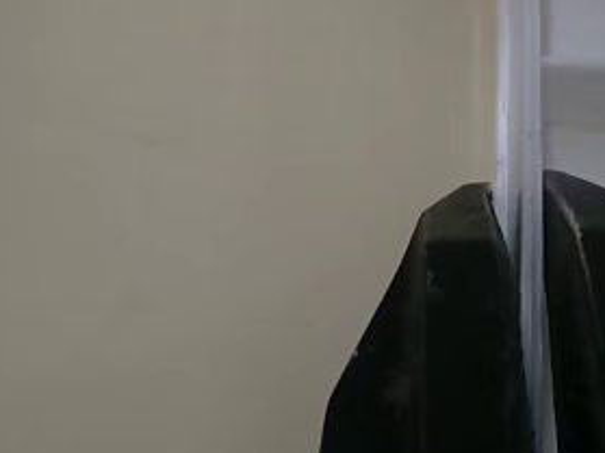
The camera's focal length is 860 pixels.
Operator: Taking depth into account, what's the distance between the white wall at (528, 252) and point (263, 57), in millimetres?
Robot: 50 mm
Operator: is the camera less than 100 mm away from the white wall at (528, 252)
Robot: yes
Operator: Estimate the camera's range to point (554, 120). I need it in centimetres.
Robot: 11 cm
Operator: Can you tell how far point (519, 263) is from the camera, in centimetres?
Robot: 8 cm
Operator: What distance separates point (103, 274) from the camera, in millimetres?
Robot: 111 mm
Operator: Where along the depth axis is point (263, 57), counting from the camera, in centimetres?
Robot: 12 cm
